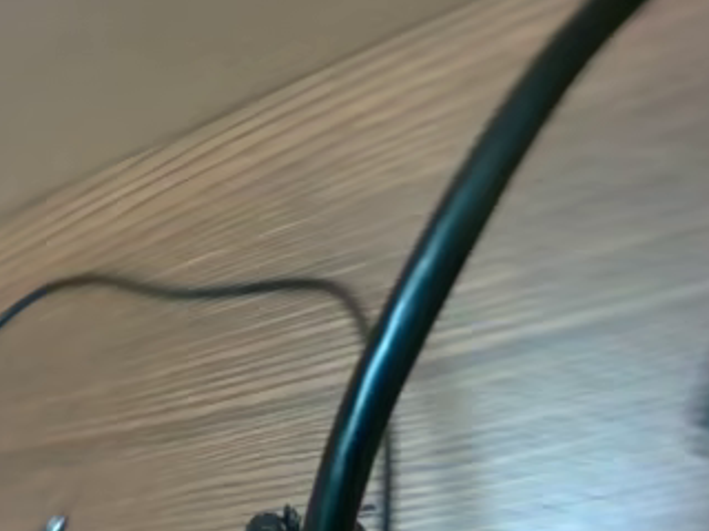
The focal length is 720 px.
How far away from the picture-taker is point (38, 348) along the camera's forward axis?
0.408m

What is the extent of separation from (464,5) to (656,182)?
132 millimetres

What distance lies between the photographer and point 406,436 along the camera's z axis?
0.967 ft

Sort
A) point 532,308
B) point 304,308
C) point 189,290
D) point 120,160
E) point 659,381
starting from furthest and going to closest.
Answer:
point 120,160 > point 189,290 > point 304,308 > point 532,308 > point 659,381

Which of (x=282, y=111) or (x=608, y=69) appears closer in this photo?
(x=608, y=69)

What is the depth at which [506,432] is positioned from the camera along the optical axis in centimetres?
27.8

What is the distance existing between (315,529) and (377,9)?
12.41 inches

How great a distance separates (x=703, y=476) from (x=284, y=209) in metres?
0.216

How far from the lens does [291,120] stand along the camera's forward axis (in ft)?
1.237

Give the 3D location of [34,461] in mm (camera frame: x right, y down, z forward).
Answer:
(-175, 107, 381)

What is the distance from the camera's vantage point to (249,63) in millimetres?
370

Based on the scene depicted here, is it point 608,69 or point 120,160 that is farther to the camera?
point 120,160

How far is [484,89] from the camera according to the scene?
1.089ft

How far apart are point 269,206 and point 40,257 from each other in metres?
0.164

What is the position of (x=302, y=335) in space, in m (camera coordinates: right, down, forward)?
(-0.025, 0.033, 0.332)

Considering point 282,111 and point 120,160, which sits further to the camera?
point 120,160

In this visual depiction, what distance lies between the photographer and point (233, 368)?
343 mm

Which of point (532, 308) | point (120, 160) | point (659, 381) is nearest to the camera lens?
point (659, 381)

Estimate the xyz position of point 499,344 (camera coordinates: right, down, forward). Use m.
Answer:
(0.058, 0.032, 0.291)

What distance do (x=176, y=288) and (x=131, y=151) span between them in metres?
0.099

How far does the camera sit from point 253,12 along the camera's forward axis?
13.38 inches

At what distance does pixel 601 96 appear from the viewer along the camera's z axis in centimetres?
30.6

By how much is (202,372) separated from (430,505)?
0.133m
